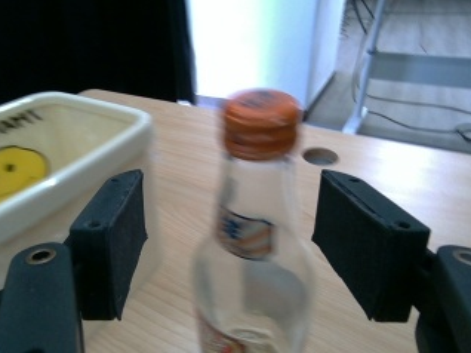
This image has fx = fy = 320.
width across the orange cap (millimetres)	24
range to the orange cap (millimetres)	106
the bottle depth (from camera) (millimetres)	130
